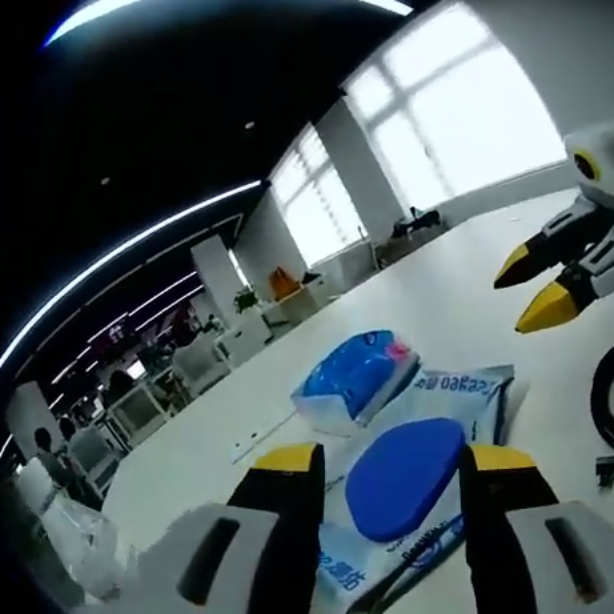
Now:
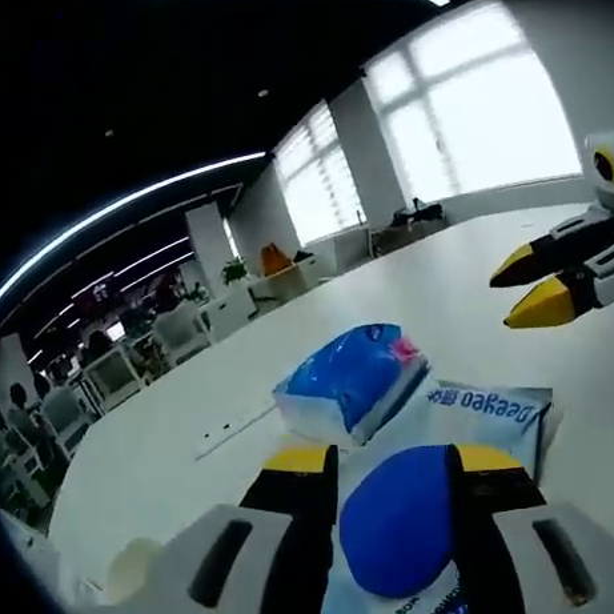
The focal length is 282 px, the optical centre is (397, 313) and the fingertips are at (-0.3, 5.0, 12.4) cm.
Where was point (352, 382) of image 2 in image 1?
[353, 379]
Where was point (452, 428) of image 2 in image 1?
[432, 406]
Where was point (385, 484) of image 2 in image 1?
[380, 453]
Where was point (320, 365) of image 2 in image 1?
[326, 369]
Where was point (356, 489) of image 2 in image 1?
[357, 461]
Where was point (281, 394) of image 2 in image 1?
[298, 398]
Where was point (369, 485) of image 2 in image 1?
[369, 456]
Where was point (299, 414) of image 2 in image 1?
[313, 412]
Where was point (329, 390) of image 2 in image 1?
[334, 388]
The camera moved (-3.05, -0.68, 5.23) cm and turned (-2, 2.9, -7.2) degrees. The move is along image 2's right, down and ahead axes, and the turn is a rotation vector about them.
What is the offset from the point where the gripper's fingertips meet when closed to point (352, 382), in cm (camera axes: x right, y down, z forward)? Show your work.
Match in image 1: (353, 379)
Lens distortion: small
Without the rotation = (353, 379) rotated by (2, -2.9, 7.2) degrees = (331, 362)
Disparity in x = 331 - 352 = -21 px
Pixels from centre = 331 - 397 = -66 px
Depth = (focal length * move right - pixels from centre * move ahead) / disparity = (282 * (-3.05) - (-66) * 5.23) / (-21) = (-860.1 - (-345.18)) / (-21) = -514.92 / (-21) = 24.5 cm
Right of the camera ≈ -4.1 cm
Down from the camera ≈ 6.2 cm
Offset = (right, down, depth) - fingertips = (-4.1, 6.2, 24.5) - (-0.3, 5.0, 12.4) = (-3.8, 1.2, 12.1) cm
Between the fingers? no
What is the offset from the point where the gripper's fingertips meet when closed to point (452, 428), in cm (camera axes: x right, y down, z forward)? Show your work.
Match in image 1: (432, 406)
Lens distortion: small
Without the rotation = (432, 406) rotated by (2, -2.9, 7.2) degrees = (406, 398)
Disparity in x = 406 - 452 = -46 px
Pixels from centre = 406 - 397 = 9 px
Depth = (focal length * move right - pixels from centre * move ahead) / disparity = (282 * (-3.05) - 9 * 5.23) / (-46) = (-860.1 - 47.07) / (-46) = -907.17 / (-46) = 19.7 cm
Right of the camera ≈ 4.1 cm
Down from the camera ≈ 8.7 cm
Offset = (right, down, depth) - fingertips = (4.1, 8.7, 19.7) - (-0.3, 5.0, 12.4) = (4.4, 3.7, 7.3) cm
Between the fingers? no
